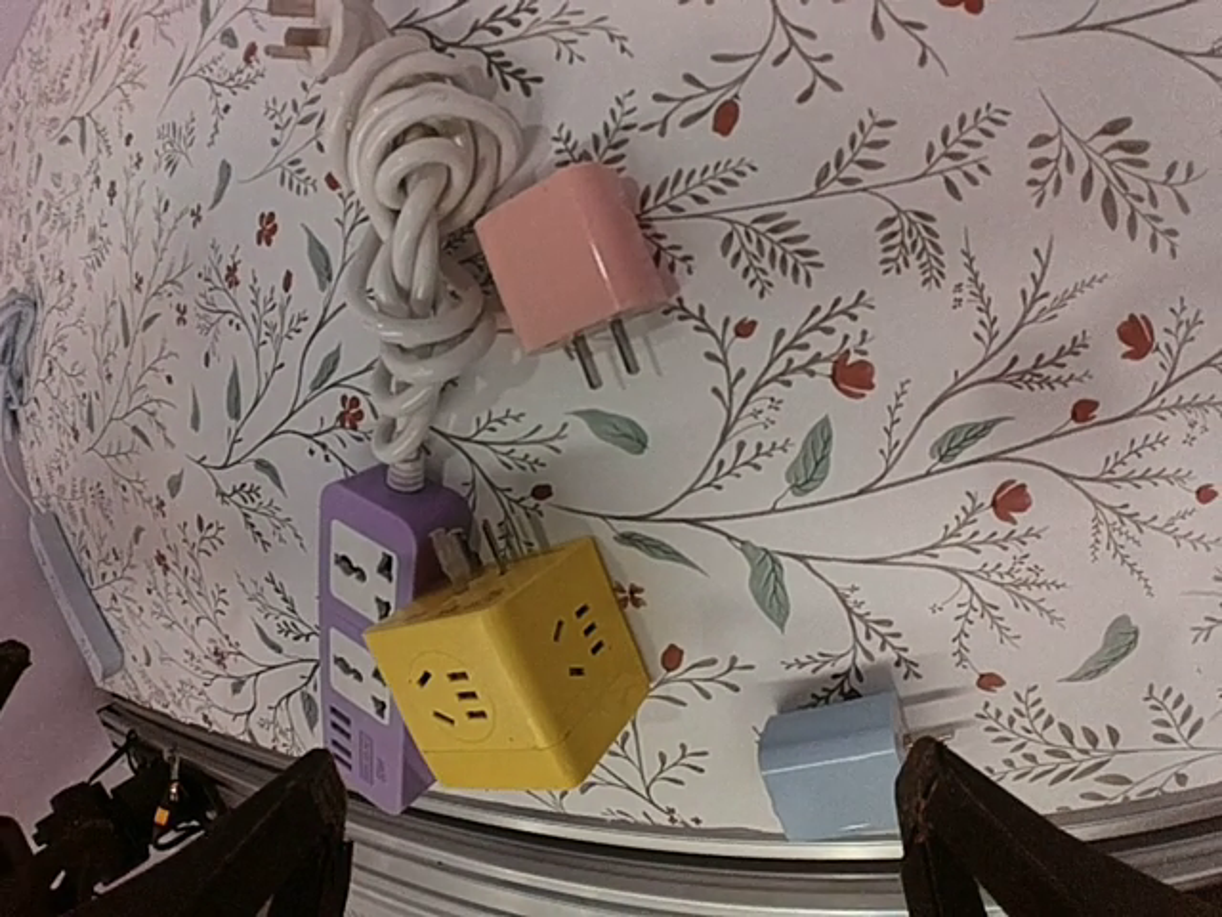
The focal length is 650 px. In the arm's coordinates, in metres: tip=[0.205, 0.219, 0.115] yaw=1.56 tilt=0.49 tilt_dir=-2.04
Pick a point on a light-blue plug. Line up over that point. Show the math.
Light-blue plug: pixel (829, 759)
Spot straight below the gripper: (773, 557)
Error right in the picture ≈ 0.027 m
Error up in the picture ≈ -0.050 m
Picture right, in the arm's axes = (cos(yaw), sin(yaw)) = (cos(1.56), sin(1.56)) = (0.011, 1.000)
Picture up, in the arm's axes = (-sin(yaw), cos(yaw)) = (-1.000, 0.011)
Move = error right × picture right + error up × picture up = 0.027 × (0.011, 1.000) + (-0.050) × (-1.000, 0.011) = (0.050, 0.026) m
New position = tip + move = (0.205, 0.219) + (0.050, 0.026) = (0.255, 0.245) m
Distance to move = √(0.050² + 0.026²) = 0.056 m
Already lined up (within 0.02 m)? 0.056 ≥ 0.02, so no
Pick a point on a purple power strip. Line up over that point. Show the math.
Purple power strip: pixel (375, 549)
Spot straight below the gripper: (773, 557)
Error right in the picture ≈ -0.129 m
Error up in the picture ≈ -0.006 m
Picture right, in the arm's axes = (cos(yaw), sin(yaw)) = (cos(1.56), sin(1.56)) = (0.011, 1.000)
Picture up, in the arm's axes = (-sin(yaw), cos(yaw)) = (-1.000, 0.011)
Move = error right × picture right + error up × picture up = -0.129 × (0.011, 1.000) + (-0.006) × (-1.000, 0.011) = (0.005, -0.129) m
New position = tip + move = (0.205, 0.219) + (0.005, -0.129) = (0.210, 0.090) m
Distance to move = √(0.005² + (-0.129)²) = 0.129 m
Already lined up (within 0.02 m)? 0.129 ≥ 0.02, so no
